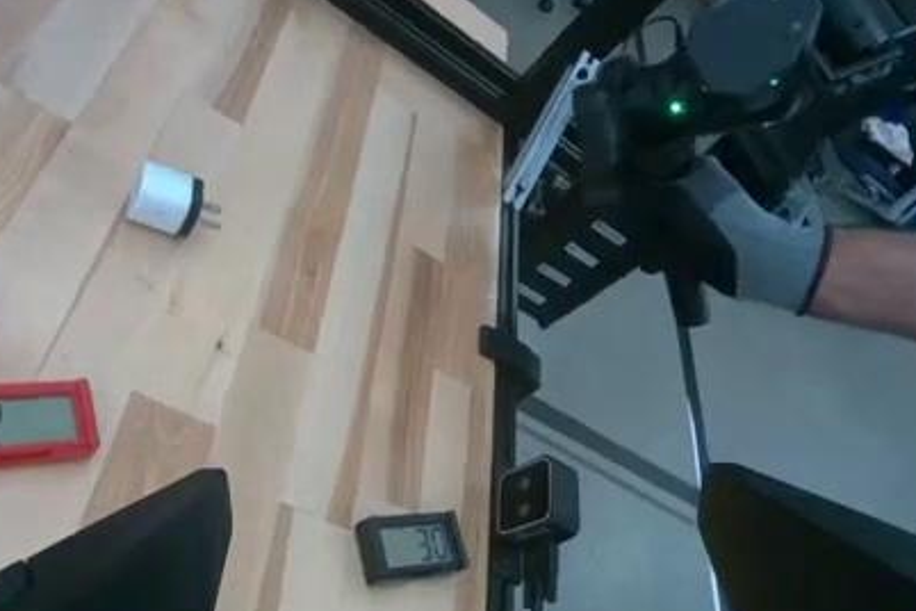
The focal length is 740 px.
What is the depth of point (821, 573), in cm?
8.0
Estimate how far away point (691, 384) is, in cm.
254.2
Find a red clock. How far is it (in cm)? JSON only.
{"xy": [5, 422], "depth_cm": 31.8}
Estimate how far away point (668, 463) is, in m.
2.23
